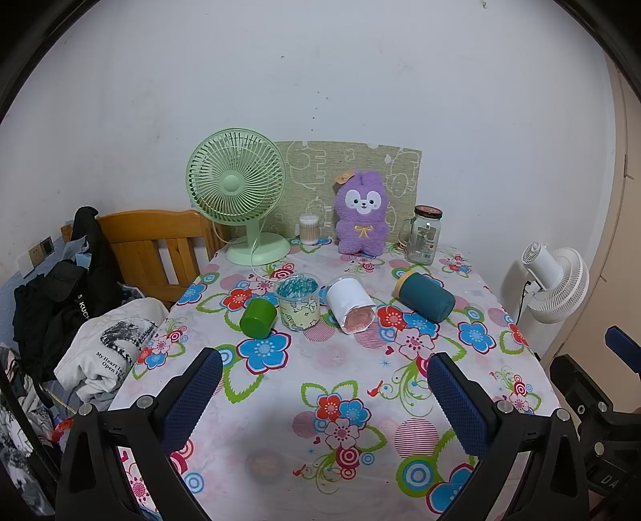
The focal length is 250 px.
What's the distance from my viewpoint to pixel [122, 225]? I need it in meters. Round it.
0.67
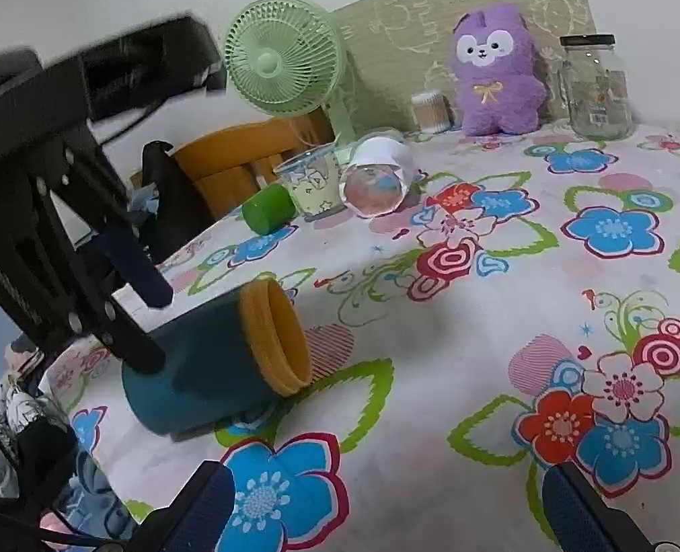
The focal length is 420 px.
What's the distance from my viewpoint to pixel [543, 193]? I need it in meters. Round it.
0.34
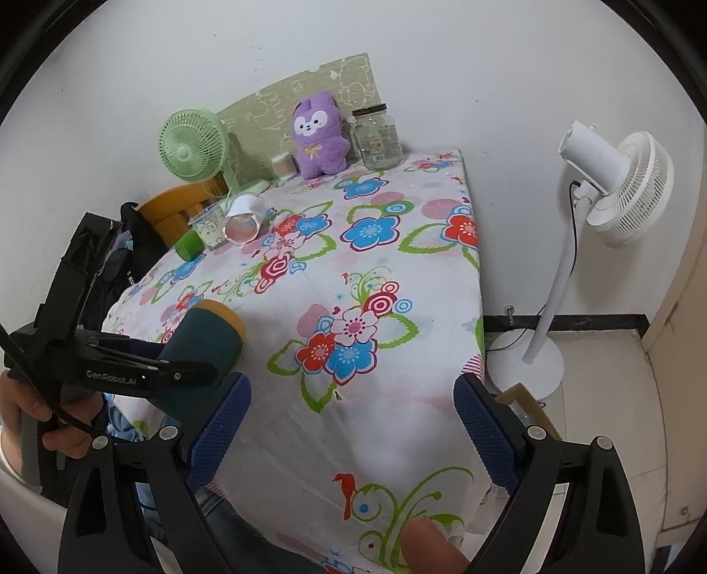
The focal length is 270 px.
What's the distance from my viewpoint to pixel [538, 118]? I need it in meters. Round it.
0.43
